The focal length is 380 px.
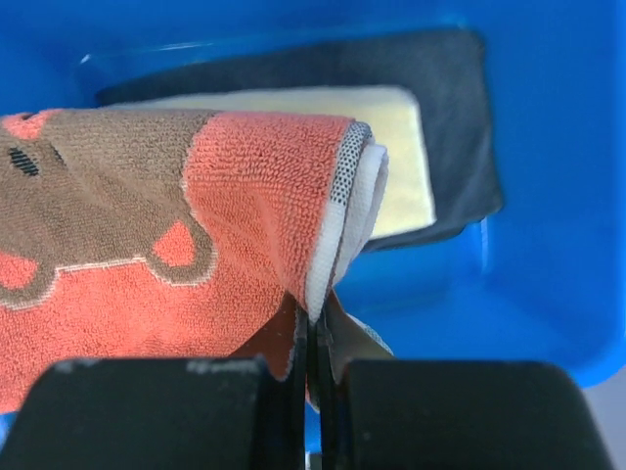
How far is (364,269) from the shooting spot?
0.34 m

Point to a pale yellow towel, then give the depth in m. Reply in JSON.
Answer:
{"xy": [396, 147], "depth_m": 0.288}

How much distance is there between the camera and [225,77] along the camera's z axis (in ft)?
0.94

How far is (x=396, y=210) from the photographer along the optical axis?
0.29 m

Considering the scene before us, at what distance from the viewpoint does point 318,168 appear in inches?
4.22

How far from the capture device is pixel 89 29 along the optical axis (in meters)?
0.25

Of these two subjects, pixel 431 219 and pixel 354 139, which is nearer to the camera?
pixel 354 139

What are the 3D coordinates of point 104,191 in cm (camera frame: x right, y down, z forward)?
(-8.1, -1.8, 14.4)

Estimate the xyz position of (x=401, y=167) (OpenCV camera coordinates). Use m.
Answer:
(0.064, -0.054, 0.290)

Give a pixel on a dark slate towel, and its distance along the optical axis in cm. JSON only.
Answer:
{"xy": [460, 117], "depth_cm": 31.5}

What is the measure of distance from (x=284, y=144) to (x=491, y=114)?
274mm

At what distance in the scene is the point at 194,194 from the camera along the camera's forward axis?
0.13m

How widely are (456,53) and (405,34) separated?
0.146 ft

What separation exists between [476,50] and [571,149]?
112mm

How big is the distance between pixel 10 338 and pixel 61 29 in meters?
0.20

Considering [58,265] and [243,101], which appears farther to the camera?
[243,101]

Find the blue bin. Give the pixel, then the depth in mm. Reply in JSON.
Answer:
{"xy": [558, 196], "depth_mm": 285}

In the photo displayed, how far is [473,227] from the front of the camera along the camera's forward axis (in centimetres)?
34.8

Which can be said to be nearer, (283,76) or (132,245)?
(132,245)

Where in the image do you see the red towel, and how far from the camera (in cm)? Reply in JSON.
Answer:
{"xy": [226, 187], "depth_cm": 12.0}

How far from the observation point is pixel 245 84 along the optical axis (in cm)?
28.7
